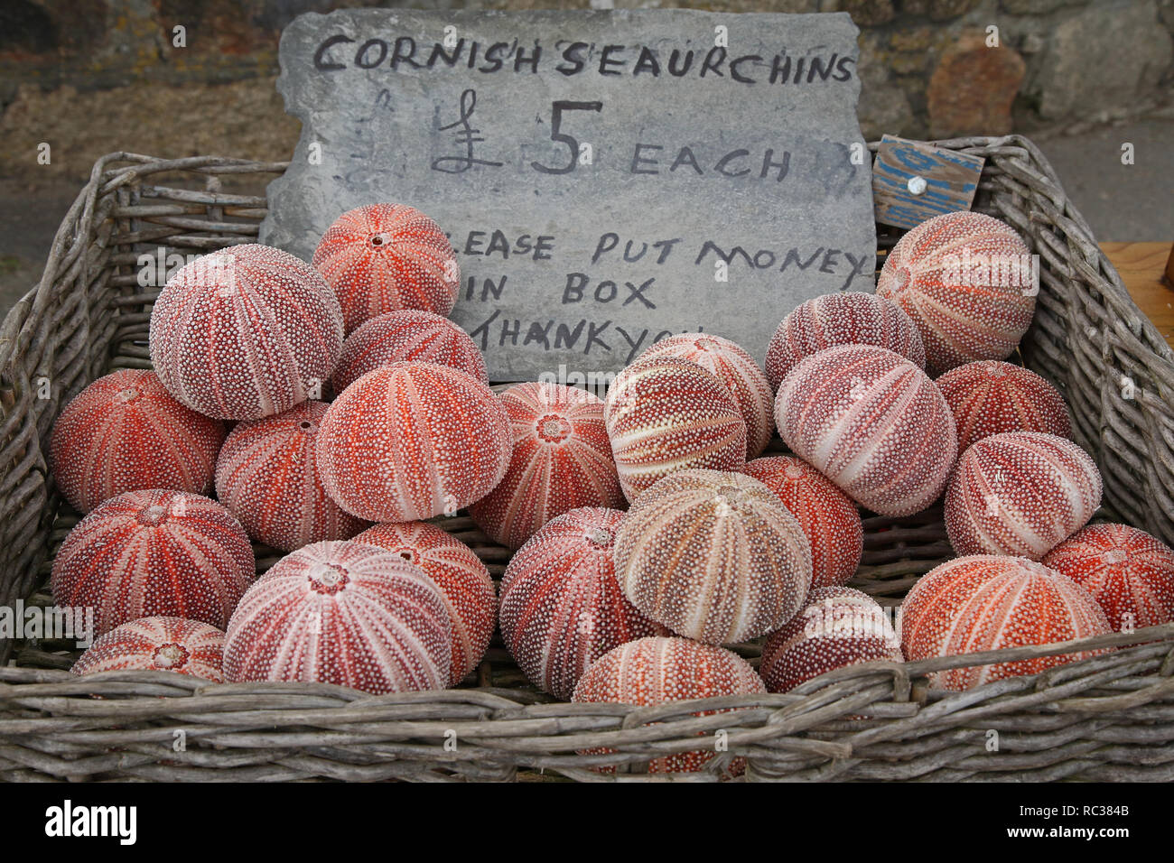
**Question:** Please estimate the real-world length of the red striped urchin shell seen at (341,621), taking its longest visible dimension.
**Answer:** ~0.097 metres.

**Question:** Quick check: the blue painted wood piece wider than 0.03 metres?
**Answer:** Yes.

**Question:** Estimate the camera's range to the slate sign seen at (590,169).
**Answer:** ~0.965 metres.

**Question:** How much length does the slate sign seen at (590,169) have?
**Answer:** ~0.348 metres.

**Question:** Which has more distance from the camera: the blue painted wood piece or the red striped urchin shell seen at (341,621)?
**Answer:** The blue painted wood piece.

